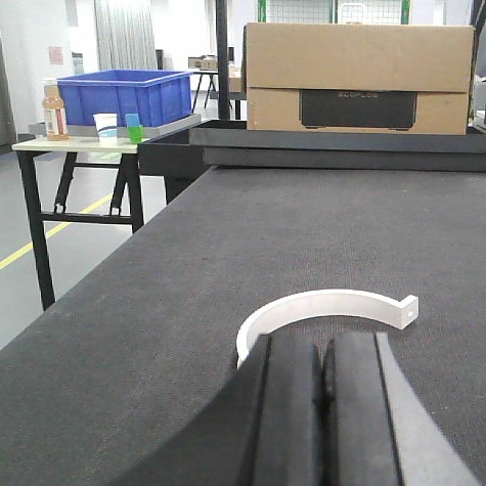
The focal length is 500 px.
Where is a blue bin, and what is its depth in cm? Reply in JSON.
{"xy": [157, 94], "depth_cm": 166.7}
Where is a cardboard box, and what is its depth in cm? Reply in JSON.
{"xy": [322, 77], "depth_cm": 103.1}
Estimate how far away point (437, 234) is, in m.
0.70
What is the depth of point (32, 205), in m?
1.56
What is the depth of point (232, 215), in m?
0.78
